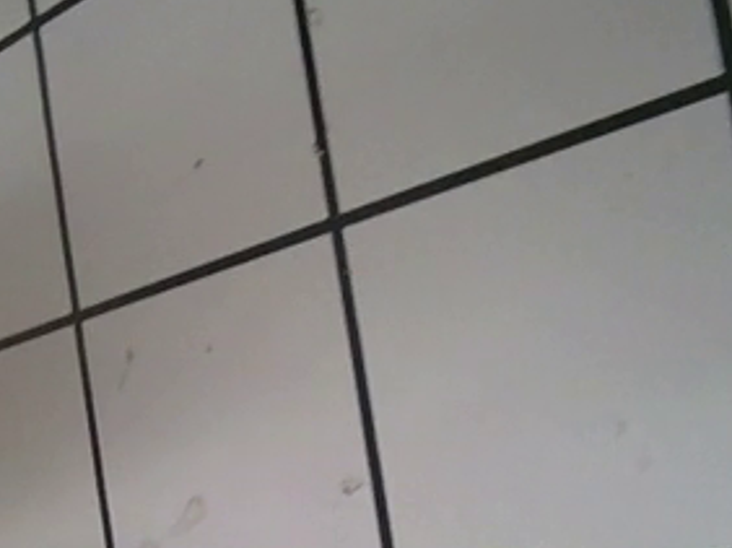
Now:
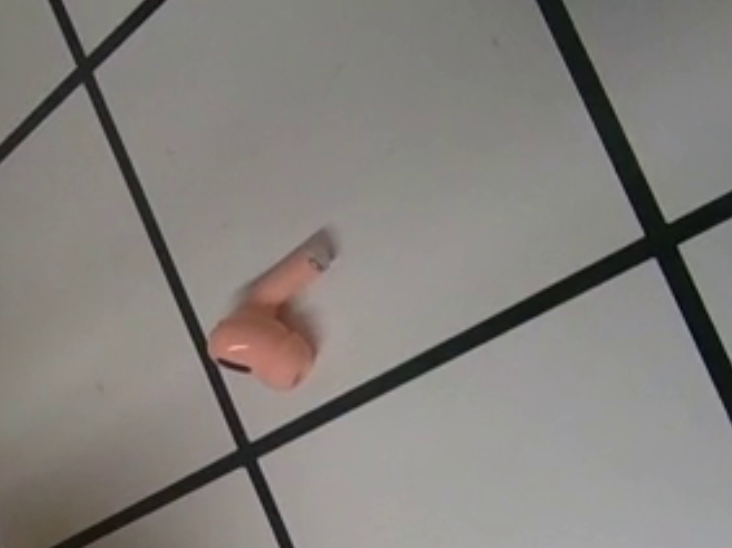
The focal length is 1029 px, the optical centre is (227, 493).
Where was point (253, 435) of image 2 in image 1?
out of view
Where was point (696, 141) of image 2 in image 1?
out of view
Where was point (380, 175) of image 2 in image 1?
out of view
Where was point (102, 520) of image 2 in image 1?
out of view
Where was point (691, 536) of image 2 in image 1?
out of view
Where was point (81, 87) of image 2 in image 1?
[724, 97]
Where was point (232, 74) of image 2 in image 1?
out of view
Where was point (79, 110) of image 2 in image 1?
[709, 121]
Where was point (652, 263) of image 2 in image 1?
out of view
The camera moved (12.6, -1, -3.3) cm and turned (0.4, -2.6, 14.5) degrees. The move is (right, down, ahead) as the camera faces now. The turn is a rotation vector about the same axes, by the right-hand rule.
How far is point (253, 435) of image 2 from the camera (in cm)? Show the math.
In image 1: out of view, so can't triangulate
Depth by eye ≈ 23.5 cm
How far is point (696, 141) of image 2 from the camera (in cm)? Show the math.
In image 1: out of view, so can't triangulate
Depth by eye ≈ 16.7 cm
